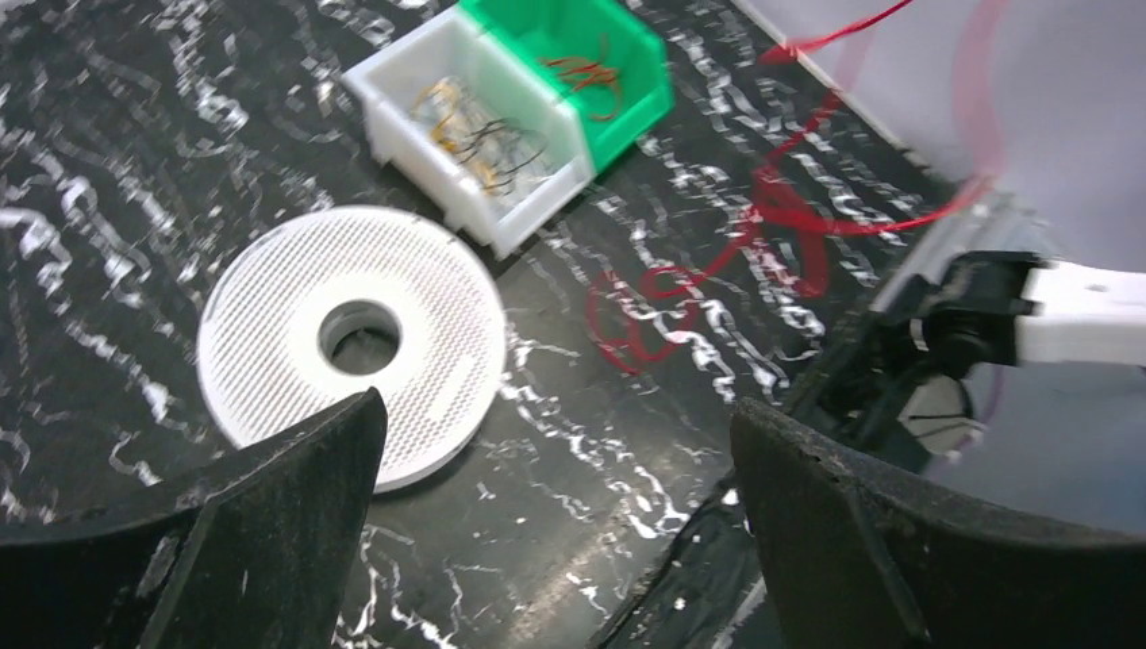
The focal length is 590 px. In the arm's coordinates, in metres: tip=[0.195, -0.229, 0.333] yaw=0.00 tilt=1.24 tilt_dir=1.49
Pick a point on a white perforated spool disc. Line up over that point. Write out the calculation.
White perforated spool disc: at (372, 257)
Going straight down, the gripper lands at: (457, 494)
Offset right in the picture ≈ -0.075 m
Offset up in the picture ≈ 0.155 m
Picture right, in the arm's axes = (cos(yaw), sin(yaw)) = (cos(0.00), sin(0.00)) = (1.000, 0.000)
Picture up, in the arm's axes = (-sin(yaw), cos(yaw)) = (0.000, 1.000)
Move = offset right · picture right + offset up · picture up = -0.075 · (1.000, 0.000) + 0.155 · (0.000, 1.000) = (-0.075, 0.155) m
Target = tip + move = (0.195, -0.229) + (-0.075, 0.155) = (0.120, -0.074) m
Length of the move = √((-0.075)² + 0.155²) = 0.172 m
Lined up before moving (within 0.02 m)? 0.172 ≥ 0.02, so no
